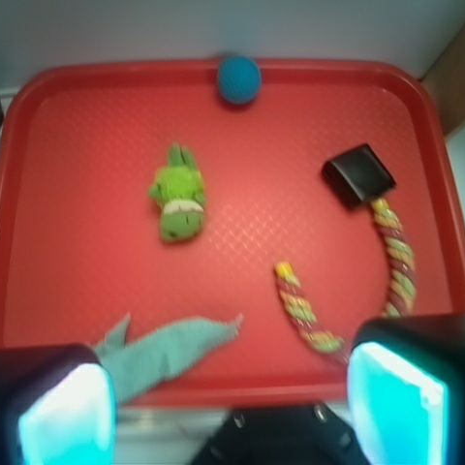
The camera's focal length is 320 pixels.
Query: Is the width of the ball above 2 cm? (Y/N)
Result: Y
